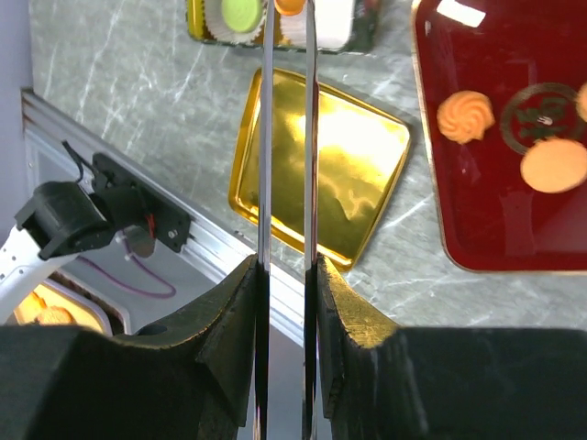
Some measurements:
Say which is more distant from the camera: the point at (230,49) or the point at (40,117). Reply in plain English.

The farther one is the point at (40,117).

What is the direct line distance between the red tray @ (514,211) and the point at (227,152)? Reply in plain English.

They're about 12.1 inches apart.

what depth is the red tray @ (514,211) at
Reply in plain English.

Looks like 11.9 inches.

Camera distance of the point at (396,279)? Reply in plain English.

It's about 15.0 inches away.

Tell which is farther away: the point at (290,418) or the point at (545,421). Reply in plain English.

The point at (290,418) is further away.

